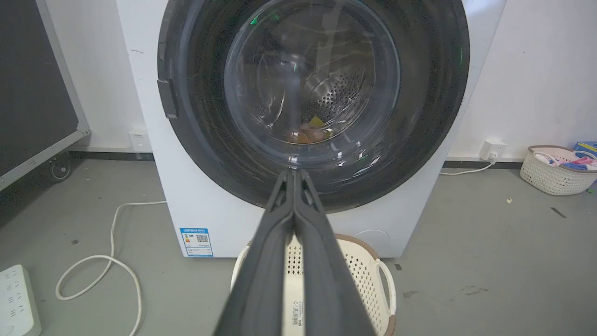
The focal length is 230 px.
What distance is the spot at column 495, row 293 from the camera at? The camera is 59.4 centimeters from the spot at column 495, row 293.
Can you see whether the spot at column 120, row 255 or the spot at column 240, row 191 is farther from the camera? The spot at column 120, row 255 is deeper.
Which sits closer to the camera, the spot at column 56, row 129 or the spot at column 314, row 122, in this frame? The closer one is the spot at column 314, row 122.
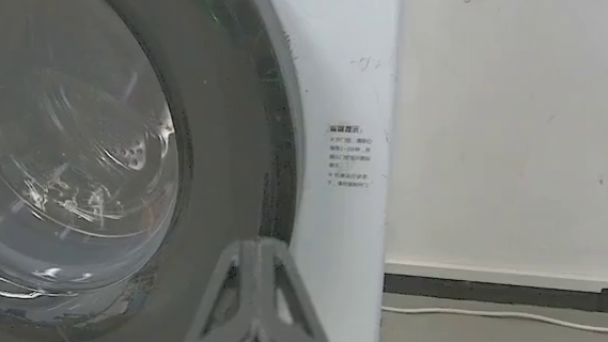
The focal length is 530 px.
What distance is the spot at column 282, row 72 from the camera at? The camera is 33.0 centimeters from the spot at column 282, row 72.
Can you see whether the spot at column 394, row 79 or the spot at column 514, row 80 is farther from the camera? The spot at column 514, row 80 is deeper.
Which sits closer to the camera, the spot at column 564, row 282 or the spot at column 1, row 61, in this frame? The closer one is the spot at column 1, row 61.
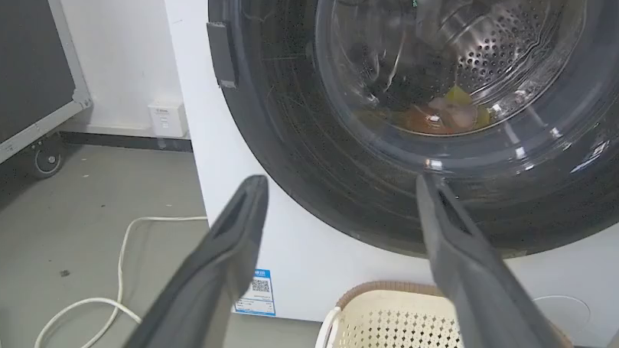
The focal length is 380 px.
What distance is the spot at column 359, row 68 from the camera at? The camera is 41.0 centimeters from the spot at column 359, row 68.
Can you see whether the spot at column 123, row 295 or the spot at column 552, row 76 is farther from the camera? The spot at column 123, row 295 is deeper.
Which sits closer to the camera, the spot at column 86, row 195 or the spot at column 543, row 5, in this frame? The closer one is the spot at column 543, row 5.
